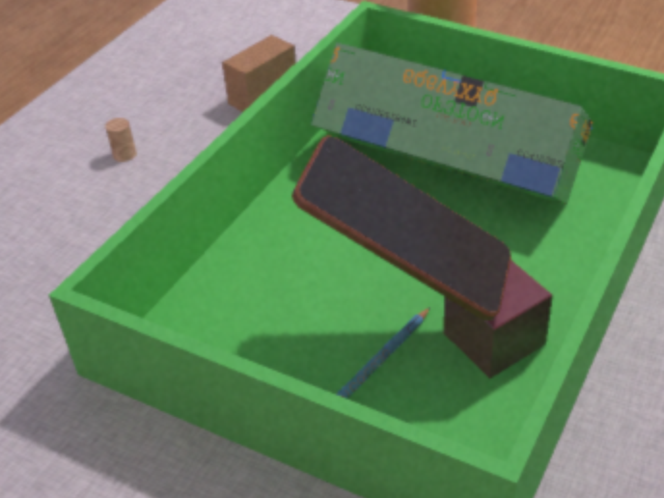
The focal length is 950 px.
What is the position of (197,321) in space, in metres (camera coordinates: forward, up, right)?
(0.662, -0.049, -0.091)

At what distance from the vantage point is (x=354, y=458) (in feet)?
1.745

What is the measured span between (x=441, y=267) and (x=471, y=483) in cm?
13.7

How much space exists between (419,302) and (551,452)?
0.496ft

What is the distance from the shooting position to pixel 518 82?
2.596ft

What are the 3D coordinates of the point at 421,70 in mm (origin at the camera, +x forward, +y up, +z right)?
(715, 136, 69)

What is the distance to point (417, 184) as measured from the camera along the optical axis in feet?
2.478

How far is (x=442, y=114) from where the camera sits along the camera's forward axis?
70.6cm

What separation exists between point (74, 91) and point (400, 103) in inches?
13.01

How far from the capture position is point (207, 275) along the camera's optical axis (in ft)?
2.278

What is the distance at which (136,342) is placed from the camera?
57.1 cm

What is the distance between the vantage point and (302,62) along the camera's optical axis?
0.762m

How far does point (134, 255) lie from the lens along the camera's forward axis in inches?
25.00
